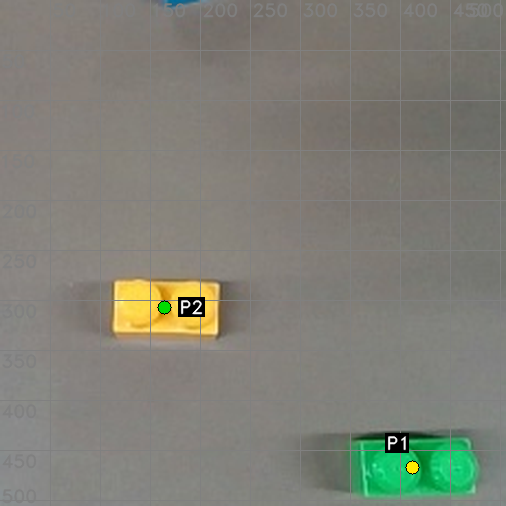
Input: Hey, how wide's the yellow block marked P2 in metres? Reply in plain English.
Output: The yellow block marked P2 is roughly 0.03m across.
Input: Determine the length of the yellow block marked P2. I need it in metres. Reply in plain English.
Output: The longest visible dimension of the yellow block marked P2 is 0.06m.
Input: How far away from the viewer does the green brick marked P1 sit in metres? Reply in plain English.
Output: In this image, the depth of the green brick marked P1 is roughly 0.47m.
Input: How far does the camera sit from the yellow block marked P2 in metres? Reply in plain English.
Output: The yellow block marked P2 is at a depth of 0.51m.
